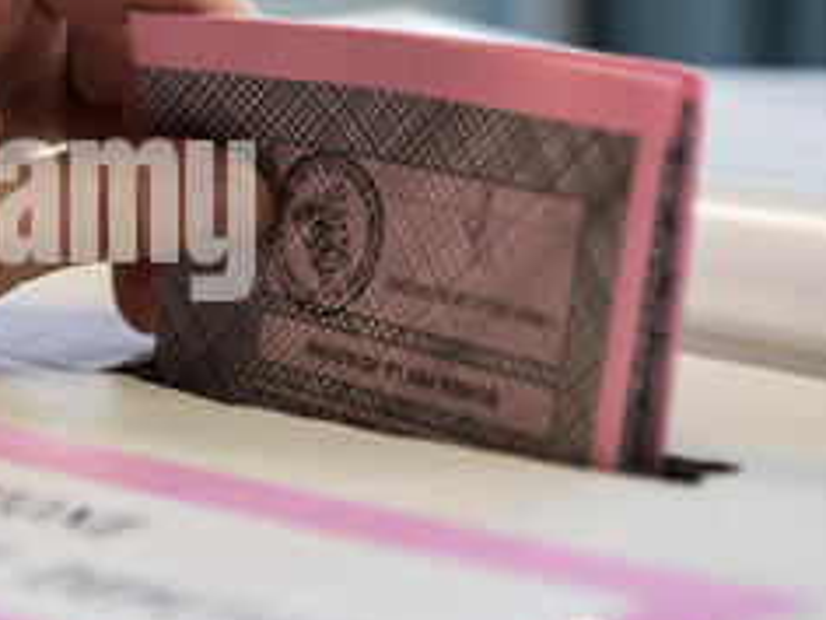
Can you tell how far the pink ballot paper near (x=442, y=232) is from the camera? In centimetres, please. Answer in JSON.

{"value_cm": 58.9}

